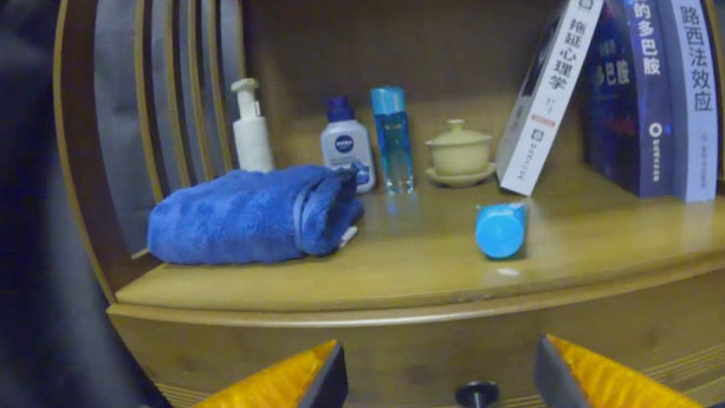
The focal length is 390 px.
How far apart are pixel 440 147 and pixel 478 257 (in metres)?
0.218

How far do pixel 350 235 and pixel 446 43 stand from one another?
1.117 feet

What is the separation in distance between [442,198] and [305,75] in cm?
28.6

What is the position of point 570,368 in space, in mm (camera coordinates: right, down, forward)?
(66, 65, 105)

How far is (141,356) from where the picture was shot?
0.253m

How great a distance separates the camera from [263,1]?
492 millimetres

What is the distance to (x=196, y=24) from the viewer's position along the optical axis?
1.285 ft

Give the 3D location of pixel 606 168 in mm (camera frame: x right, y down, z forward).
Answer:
(273, -47, 375)

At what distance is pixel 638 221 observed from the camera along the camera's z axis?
0.234 meters

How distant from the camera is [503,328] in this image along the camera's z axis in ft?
0.625

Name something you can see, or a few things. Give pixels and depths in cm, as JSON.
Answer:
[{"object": "shut drawer", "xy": [434, 357], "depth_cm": 20.2}]

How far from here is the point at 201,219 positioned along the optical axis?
284mm

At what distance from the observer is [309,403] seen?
3.97 inches

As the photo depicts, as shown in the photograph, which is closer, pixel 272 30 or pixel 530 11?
pixel 530 11

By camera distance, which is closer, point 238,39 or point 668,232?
point 668,232

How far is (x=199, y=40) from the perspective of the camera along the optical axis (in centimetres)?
39.9

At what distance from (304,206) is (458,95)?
32.0 cm

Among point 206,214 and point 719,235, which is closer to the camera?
point 719,235
